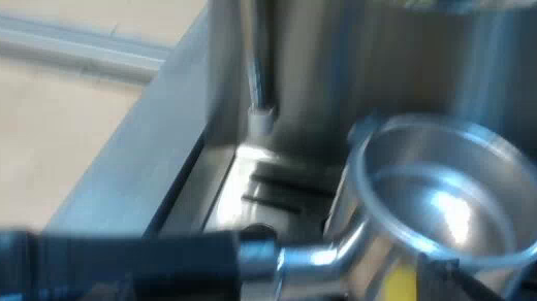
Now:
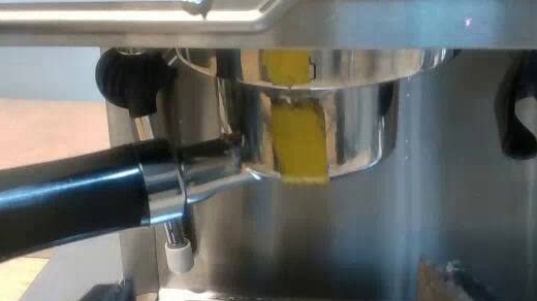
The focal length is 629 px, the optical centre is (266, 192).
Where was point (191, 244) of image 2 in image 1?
[272, 112]
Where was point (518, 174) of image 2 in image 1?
out of view
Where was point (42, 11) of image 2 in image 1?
out of view
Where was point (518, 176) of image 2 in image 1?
out of view
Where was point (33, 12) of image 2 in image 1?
out of view
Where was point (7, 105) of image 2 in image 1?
out of view
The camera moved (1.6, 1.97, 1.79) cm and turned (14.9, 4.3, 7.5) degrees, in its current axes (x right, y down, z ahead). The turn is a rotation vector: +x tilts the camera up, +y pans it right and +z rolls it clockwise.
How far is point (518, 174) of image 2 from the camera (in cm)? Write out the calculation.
Same point in image 1: out of view, so can't triangulate
Estimated depth ≈ 28.7 cm
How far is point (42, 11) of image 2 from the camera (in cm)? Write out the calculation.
Same point in image 1: out of view, so can't triangulate
Estimated depth ≈ 14.8 cm
